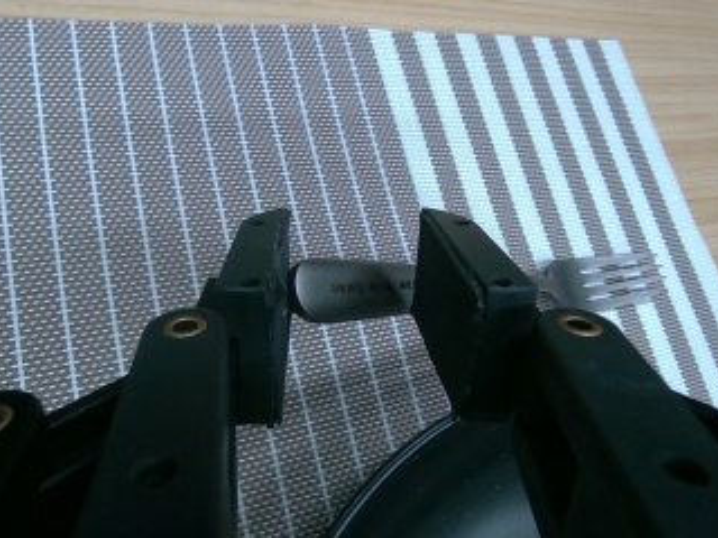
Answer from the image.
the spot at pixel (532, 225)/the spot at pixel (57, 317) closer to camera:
The spot at pixel (57, 317)
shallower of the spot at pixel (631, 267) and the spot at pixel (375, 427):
The spot at pixel (375, 427)
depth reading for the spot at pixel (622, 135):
24.4 cm
